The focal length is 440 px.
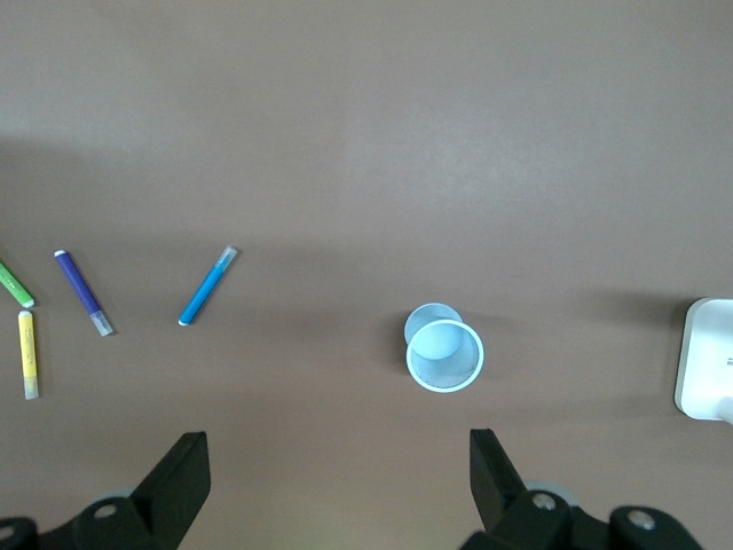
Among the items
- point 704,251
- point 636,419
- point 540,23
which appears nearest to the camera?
point 540,23

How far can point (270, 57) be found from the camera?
1.842ft

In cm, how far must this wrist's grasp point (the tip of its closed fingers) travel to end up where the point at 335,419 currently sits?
50.3

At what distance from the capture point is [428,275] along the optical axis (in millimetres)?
600

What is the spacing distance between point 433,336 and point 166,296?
377 millimetres

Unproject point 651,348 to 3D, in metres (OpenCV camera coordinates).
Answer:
(0.386, 0.099, 0.601)

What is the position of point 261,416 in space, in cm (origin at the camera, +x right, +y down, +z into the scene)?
(-15.8, 20.5, 64.8)

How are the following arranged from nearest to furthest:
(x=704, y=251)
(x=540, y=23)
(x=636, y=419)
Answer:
(x=540, y=23) < (x=704, y=251) < (x=636, y=419)

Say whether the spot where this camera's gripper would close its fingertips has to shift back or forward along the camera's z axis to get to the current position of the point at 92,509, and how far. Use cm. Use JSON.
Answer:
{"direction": "back", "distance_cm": 6.1}

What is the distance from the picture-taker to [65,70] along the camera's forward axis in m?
0.58

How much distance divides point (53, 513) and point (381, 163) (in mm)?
743

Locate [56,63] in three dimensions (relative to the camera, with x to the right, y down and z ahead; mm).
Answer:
(-410, -279, 575)

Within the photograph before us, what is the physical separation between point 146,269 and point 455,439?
0.50m

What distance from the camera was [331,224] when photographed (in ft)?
1.95

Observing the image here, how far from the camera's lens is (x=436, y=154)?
0.57 meters

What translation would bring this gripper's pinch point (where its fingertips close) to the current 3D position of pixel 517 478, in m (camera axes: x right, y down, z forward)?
(0.050, -0.006, -0.047)

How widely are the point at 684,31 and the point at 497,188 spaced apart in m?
0.28

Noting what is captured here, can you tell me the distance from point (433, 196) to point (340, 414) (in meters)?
0.33

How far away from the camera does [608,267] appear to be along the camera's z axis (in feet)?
1.92

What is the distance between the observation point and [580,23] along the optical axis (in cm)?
53.6

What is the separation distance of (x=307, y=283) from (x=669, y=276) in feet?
1.59

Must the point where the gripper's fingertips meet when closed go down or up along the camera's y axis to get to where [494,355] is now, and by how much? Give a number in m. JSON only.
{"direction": "down", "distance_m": 0.050}

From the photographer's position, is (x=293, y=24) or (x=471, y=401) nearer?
(x=293, y=24)

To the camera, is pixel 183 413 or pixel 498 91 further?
pixel 183 413

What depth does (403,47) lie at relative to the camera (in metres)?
0.55

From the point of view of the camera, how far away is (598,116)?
554 mm

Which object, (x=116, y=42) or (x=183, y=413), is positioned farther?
(x=183, y=413)
